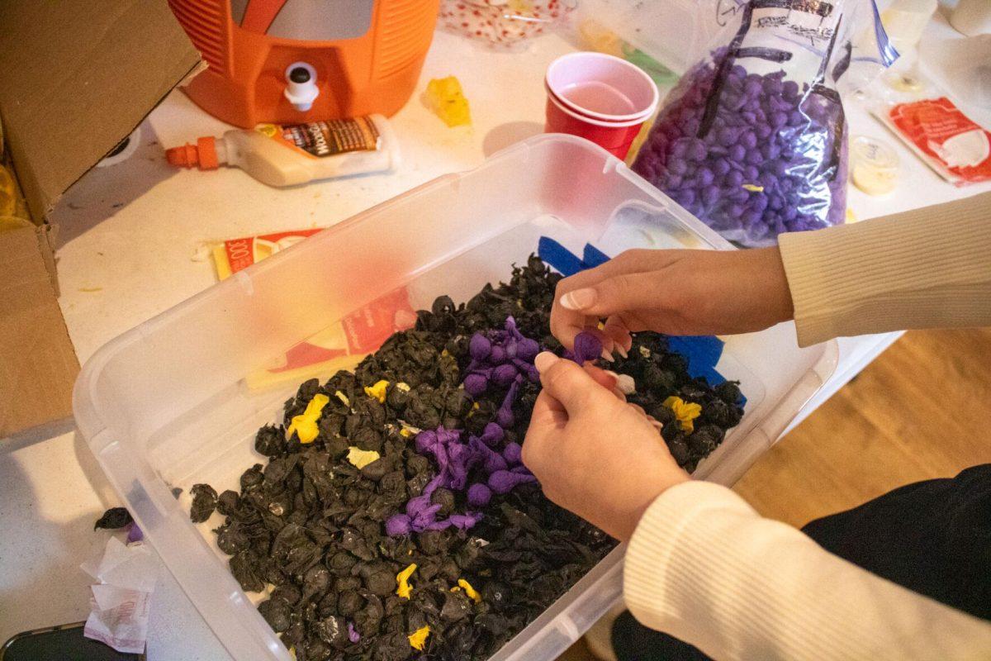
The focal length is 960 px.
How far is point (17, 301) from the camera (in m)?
0.596
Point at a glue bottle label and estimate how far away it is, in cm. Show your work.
Pixel: (327, 135)
Edges: (258, 129), (377, 137)
Span in pixels = sqrt((377 - 258)^2 + (137 - 129)^2) = 119 px
Actual span ≈ 9.5 cm
Distance = focal length * actual span / span in pixels = 960 * 9.5 / 119 = 76.6 cm
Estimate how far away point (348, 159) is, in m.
0.764
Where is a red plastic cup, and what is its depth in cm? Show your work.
Pixel: (601, 86)
Edges: (547, 73), (658, 101)
Span in pixels = sqrt((658 - 547)^2 + (101 - 73)^2) = 114 px
Actual span ≈ 9.2 cm
Distance = focal length * actual span / span in pixels = 960 * 9.2 / 114 = 77.5 cm
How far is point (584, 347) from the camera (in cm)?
59.4
